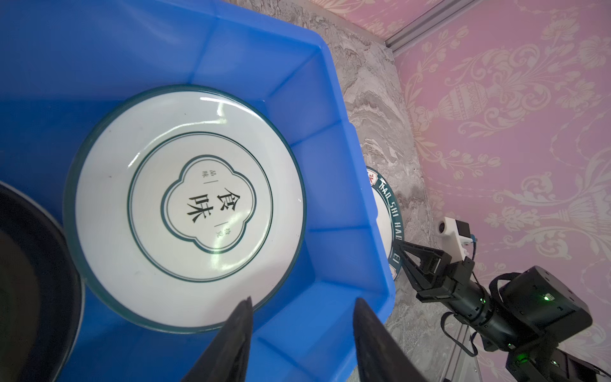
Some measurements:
Range to point (484, 325)? 30.8 centimetres.
Nearer to camera: point (96, 49), or point (377, 144)? Point (96, 49).
Check whether the distance from the camera to point (214, 284) exceeds 30 centimetres. Return a boolean. False
From the camera, how far is point (329, 153)? 20.9 centimetres.
How far is point (512, 299) from where the picture was taken? 29.8 centimetres.
